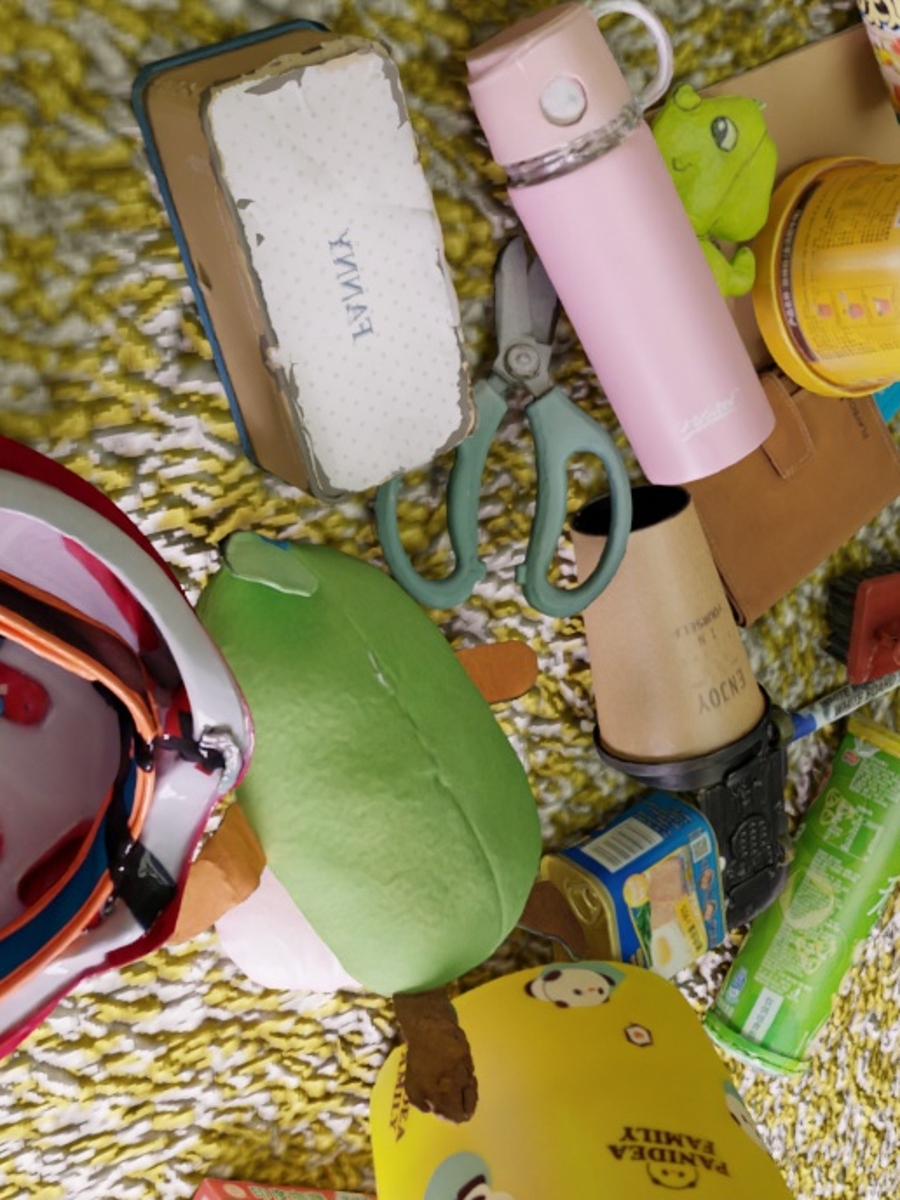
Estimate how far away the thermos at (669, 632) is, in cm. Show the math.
Opposite edges: (584, 506), (681, 772)
Actual size across the view: about 14.1 cm
Apparent size = sqrt((681 - 584)^2 + (772 - 506)^2) = 283 px
Focal length: about 1600 px
Distance from the camera = focal length * actual size / apparent size = 1600 * 14.1 / 283 = 79.7 cm
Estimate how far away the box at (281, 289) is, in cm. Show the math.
Opposite edges: (238, 36), (377, 486)
Actual size across the view: about 18.1 cm
Apparent size = sqrt((377 - 238)^2 + (486 - 36)^2) = 471 px
Distance from the camera = focal length * actual size / apparent size = 1600 * 18.1 / 471 = 61.5 cm
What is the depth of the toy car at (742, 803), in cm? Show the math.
Opposite edges: (767, 708), (772, 903)
Actual size across the view: about 11.0 cm
Apparent size = sqrt((772 - 767)^2 + (903 - 708)^2) = 195 px
Distance from the camera = focal length * actual size / apparent size = 1600 * 11.0 / 195 = 90.3 cm
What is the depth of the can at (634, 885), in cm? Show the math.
Opposite edges: (583, 932), (718, 850)
Actual size across the view: about 8.6 cm
Apparent size = sqrt((718 - 583)^2 + (932 - 850)^2) = 158 px
Distance from the camera = focal length * actual size / apparent size = 1600 * 8.6 / 158 = 87.1 cm
